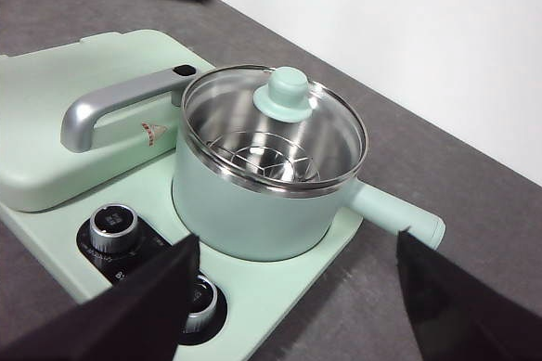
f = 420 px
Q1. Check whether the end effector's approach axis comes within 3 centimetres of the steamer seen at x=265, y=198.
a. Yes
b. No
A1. b. No

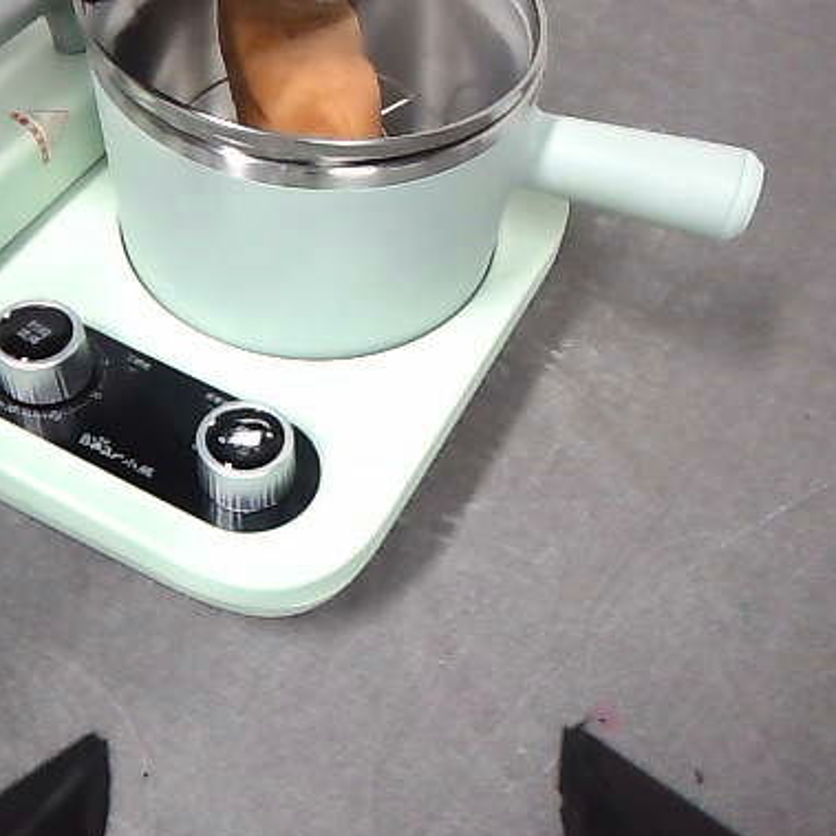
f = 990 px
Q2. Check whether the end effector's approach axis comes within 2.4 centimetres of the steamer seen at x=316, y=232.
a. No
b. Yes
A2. a. No

